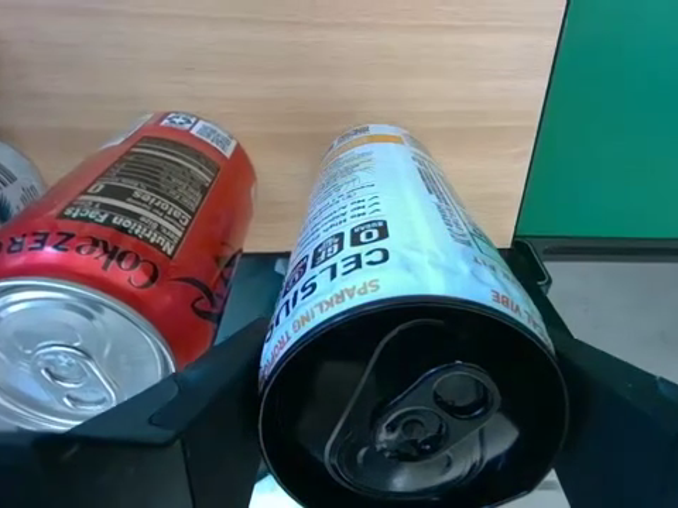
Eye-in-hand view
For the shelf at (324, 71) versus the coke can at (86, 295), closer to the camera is the coke can.
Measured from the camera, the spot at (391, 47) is 19 cm away.
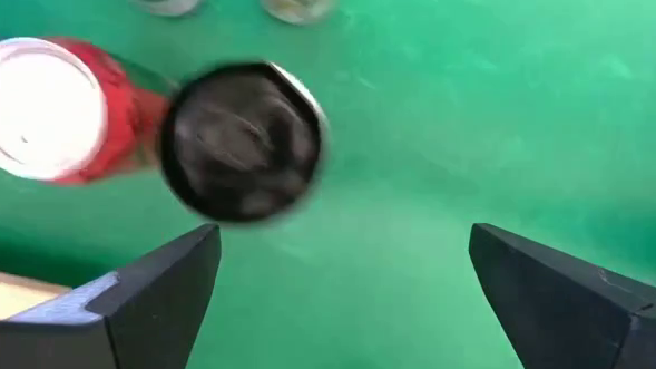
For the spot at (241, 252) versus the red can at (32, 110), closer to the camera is the red can at (32, 110).
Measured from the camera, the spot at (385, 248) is 30 cm away.
